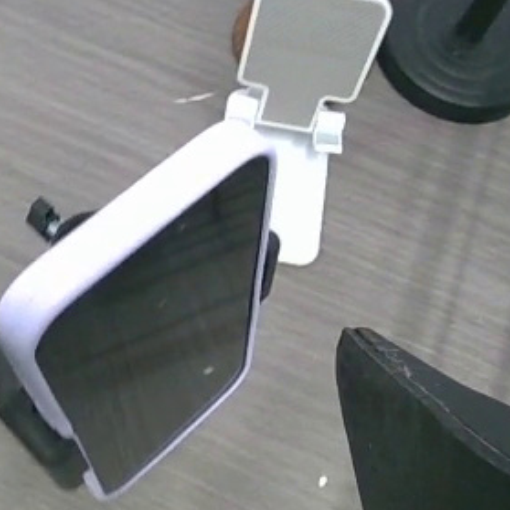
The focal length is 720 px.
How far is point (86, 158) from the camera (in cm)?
42.9
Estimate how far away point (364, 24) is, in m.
0.342
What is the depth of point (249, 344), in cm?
25.2
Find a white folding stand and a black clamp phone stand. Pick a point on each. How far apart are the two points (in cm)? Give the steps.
White folding stand: pixel (315, 33), depth: about 35.0 cm
Black clamp phone stand: pixel (42, 220), depth: about 23.5 cm
Gap across the image: about 15.0 cm
Depth gap = 35.0 - 23.5 = 11.5 cm
Straight-line distance = sqrt(gap across the image^2 + depth gap^2) = sqrt(15.0^2 + 11.5^2) = 18.9 cm
